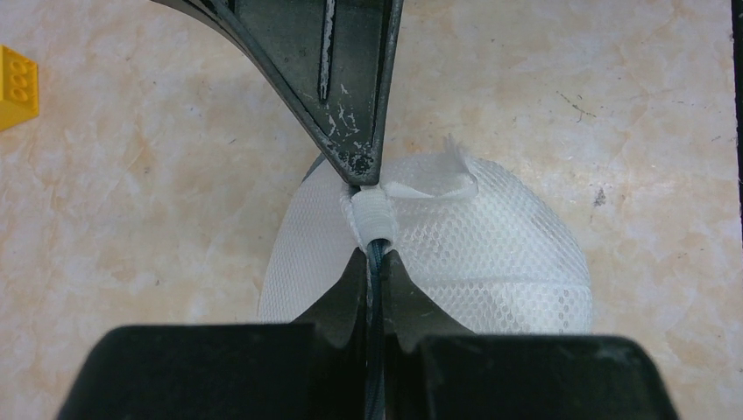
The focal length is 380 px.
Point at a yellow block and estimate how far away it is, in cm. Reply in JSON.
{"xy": [19, 69], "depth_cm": 37.1}
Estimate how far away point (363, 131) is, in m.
0.13
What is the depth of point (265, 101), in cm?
32.1
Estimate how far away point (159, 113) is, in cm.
34.2
